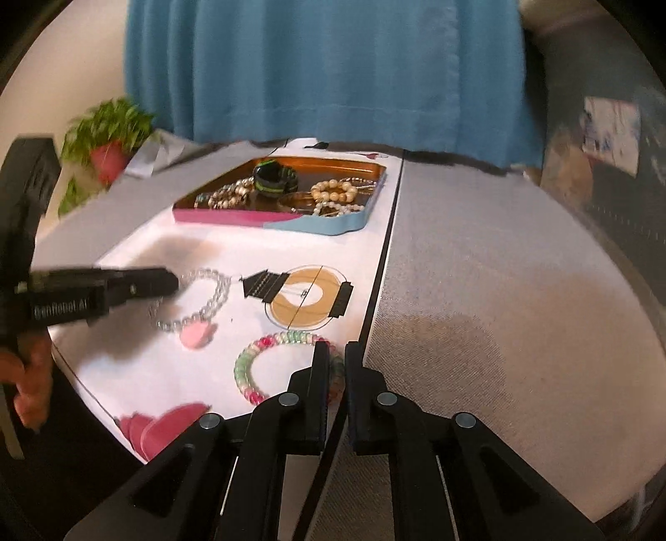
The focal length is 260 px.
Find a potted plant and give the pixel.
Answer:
(108, 137)

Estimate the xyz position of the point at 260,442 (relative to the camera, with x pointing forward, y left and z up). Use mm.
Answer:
(54, 19, -41)

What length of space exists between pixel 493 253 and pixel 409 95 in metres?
0.400

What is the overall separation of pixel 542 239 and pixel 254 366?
338 mm

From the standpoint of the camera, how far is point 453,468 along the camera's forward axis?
0.049 m

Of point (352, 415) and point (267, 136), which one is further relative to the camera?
point (267, 136)

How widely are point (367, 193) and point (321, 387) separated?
0.910 feet

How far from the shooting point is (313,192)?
0.945ft

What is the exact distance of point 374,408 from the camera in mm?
70

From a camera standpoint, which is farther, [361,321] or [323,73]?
[323,73]

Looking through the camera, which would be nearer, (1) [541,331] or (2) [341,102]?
(1) [541,331]

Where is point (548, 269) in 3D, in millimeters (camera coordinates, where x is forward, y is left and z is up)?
(192, -217, 12)

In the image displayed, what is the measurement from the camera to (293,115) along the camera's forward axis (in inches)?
22.64

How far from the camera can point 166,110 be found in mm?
561

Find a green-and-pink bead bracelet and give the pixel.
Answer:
(247,361)

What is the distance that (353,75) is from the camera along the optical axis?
0.427m

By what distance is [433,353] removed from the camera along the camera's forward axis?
13.0cm

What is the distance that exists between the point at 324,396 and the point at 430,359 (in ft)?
0.242

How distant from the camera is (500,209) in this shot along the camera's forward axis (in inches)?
11.92
